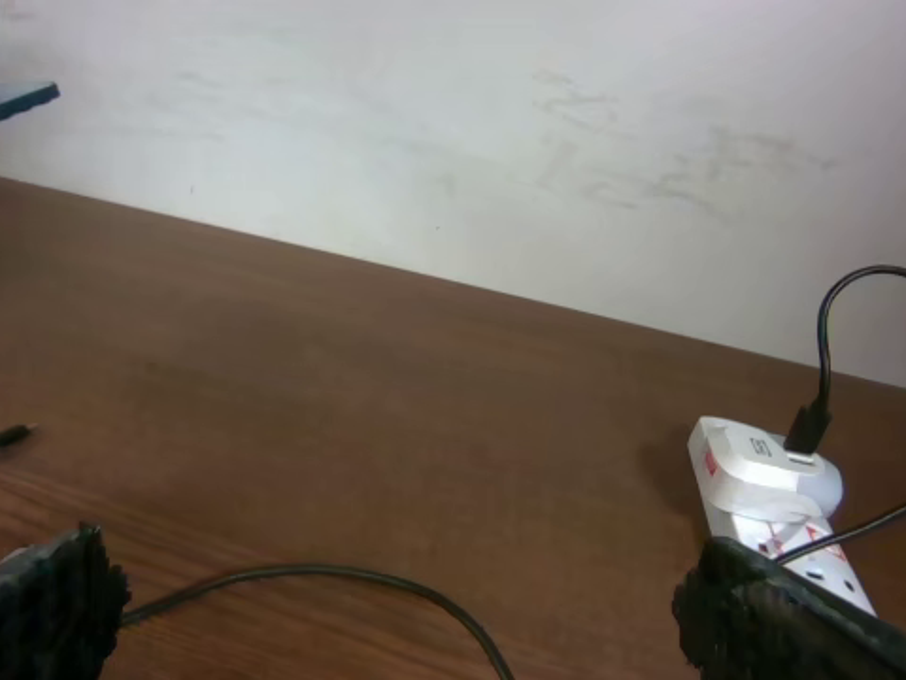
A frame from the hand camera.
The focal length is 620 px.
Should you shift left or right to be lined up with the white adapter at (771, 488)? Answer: Right, judging by the image.
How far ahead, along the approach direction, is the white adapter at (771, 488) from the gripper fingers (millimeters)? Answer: 196 millimeters or so.
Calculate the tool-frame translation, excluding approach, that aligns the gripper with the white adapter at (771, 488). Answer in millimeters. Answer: You'd move 197 millimeters right and 140 millimeters down.
